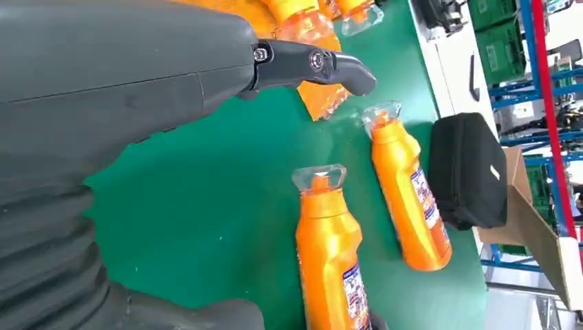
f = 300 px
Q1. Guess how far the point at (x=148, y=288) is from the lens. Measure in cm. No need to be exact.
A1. 23 centimeters

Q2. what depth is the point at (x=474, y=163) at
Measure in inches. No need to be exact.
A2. 23 inches

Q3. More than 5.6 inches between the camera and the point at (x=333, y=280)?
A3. Yes

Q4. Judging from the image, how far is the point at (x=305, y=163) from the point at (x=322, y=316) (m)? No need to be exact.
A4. 0.17 meters

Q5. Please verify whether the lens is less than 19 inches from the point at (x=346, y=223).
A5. Yes

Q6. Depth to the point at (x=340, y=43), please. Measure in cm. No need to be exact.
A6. 46 centimeters

